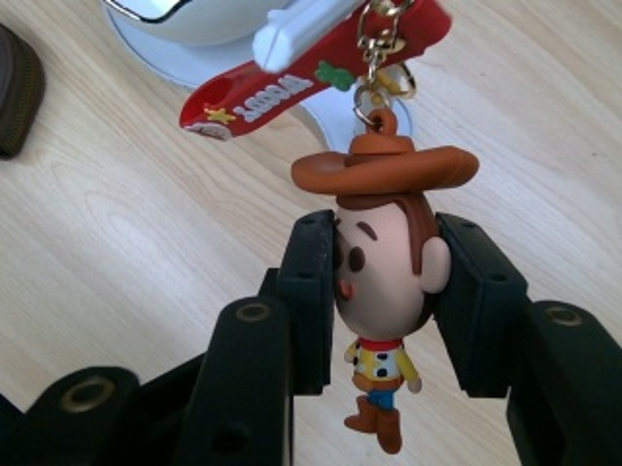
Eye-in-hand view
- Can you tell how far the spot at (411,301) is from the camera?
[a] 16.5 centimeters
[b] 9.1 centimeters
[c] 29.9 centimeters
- [b]
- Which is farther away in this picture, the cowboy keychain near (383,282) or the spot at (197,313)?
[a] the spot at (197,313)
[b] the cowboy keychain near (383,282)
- [a]
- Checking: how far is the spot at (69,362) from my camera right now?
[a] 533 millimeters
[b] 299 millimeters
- [b]
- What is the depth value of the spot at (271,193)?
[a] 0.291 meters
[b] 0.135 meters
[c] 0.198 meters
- [a]
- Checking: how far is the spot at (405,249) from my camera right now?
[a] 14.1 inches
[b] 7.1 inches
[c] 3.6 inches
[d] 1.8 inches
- [c]
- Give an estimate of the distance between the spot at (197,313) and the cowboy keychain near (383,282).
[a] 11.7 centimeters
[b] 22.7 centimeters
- [b]
